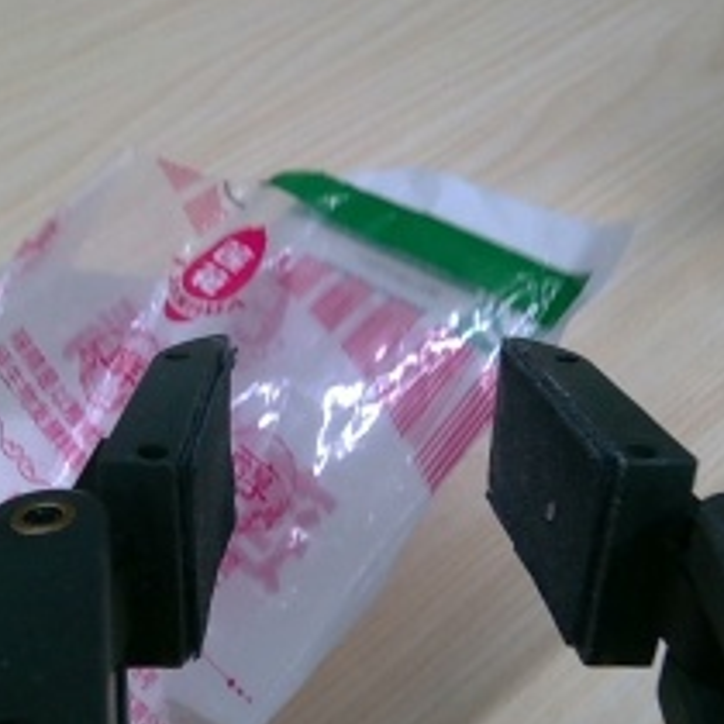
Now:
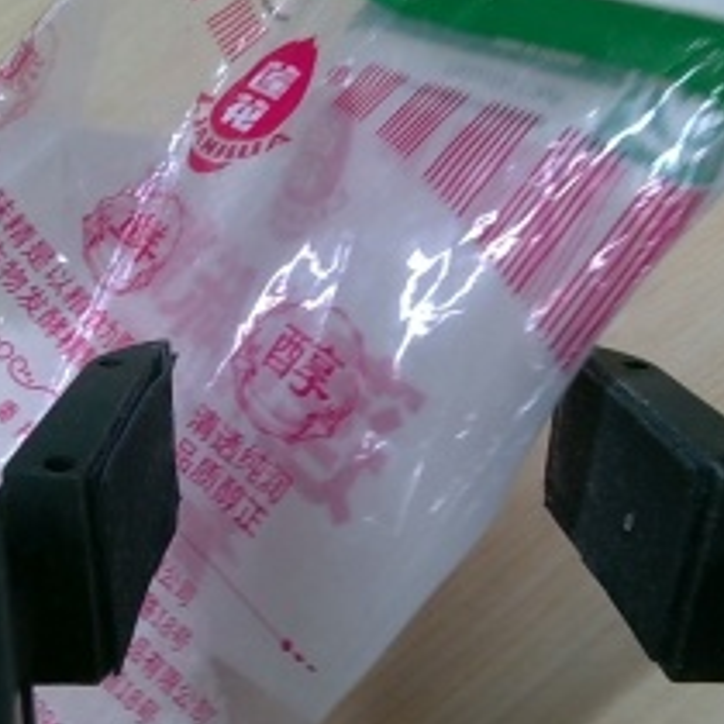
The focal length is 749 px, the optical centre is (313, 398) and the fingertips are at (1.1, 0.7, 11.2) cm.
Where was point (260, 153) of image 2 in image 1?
[222, 313]
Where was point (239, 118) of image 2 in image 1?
[206, 283]
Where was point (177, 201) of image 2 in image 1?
[154, 341]
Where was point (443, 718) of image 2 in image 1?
out of view
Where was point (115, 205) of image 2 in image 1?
[106, 340]
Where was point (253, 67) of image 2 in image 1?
[217, 242]
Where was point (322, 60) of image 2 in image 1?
[270, 245]
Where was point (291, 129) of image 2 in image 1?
[245, 297]
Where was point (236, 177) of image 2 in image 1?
[201, 329]
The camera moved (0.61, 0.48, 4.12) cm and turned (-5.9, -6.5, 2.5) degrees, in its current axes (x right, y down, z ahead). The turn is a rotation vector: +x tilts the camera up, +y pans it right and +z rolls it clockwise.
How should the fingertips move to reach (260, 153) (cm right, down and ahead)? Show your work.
Match in image 1: (222, 313)
Lens distortion: small
Corrected for the turn = (222, 313) rotated by (5.9, 6.5, -2.5) degrees = (301, 237)
Disparity in y = 237 - 153 = 84 px
Pixels from centre = 237 - 398 = -161 px
Depth = (focal length · move down - pixels from centre · move ahead) / disparity = (749 · 0.48 - (-161) · 4.12) / 84 = (359.52 - (-663.32)) / 84 = 1022.84 / 84 = 12.2 cm
Right of the camera = (x - centre x) · depth / focal length = (260 - 313) · 12.2 / 749 = -0.9 cm
Down from the camera = (y - centre y) · depth / focal length = (153 - 398) · 12.2 / 749 = -4.0 cm
From the fingertips = (right, down, depth) - fingertips = (-0.9, -4.0, 12.2) - (1.1, 0.7, 11.2) = (-2.0, -4.7, 1.0) cm
Is that point where the fingertips would close? no
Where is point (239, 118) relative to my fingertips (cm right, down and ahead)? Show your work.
Match in image 1: (206, 283)
Lens distortion: small
Corrected for the turn = (206, 283) rotated by (5.9, 6.5, -2.5) degrees = (284, 207)
Disparity in y = 207 - 118 = 89 px
Pixels from centre = 207 - 398 = -191 px
Depth = (focal length · move down - pixels from centre · move ahead) / disparity = (749 · 0.48 - (-191) · 4.12) / 89 = (359.52 - (-786.92)) / 89 = 1146.44 / 89 = 12.9 cm
Right of the camera = (x - centre x) · depth / focal length = (239 - 313) · 12.9 / 749 = -1.3 cm
Down from the camera = (y - centre y) · depth / focal length = (118 - 398) · 12.9 / 749 = -4.8 cm
From the fingertips = (right, down, depth) - fingertips = (-1.3, -4.8, 12.9) - (1.1, 0.7, 11.2) = (-2.4, -5.5, 1.7) cm
Is that point where the fingertips would close? no
